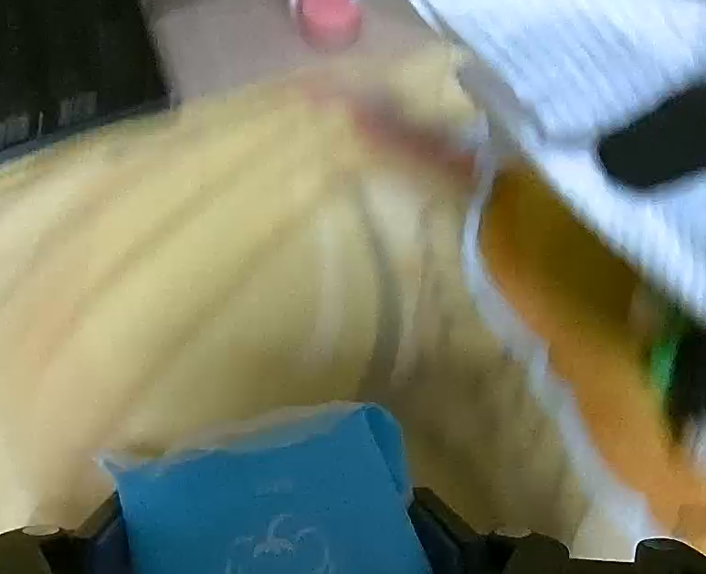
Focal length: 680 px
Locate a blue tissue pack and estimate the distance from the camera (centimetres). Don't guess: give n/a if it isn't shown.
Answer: [281, 544], 11.2 centimeters
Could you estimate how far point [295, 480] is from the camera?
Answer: 11.8 centimeters
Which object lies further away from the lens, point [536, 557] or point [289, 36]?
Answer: point [289, 36]
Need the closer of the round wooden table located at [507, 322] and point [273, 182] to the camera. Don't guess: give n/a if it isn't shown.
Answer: n/a
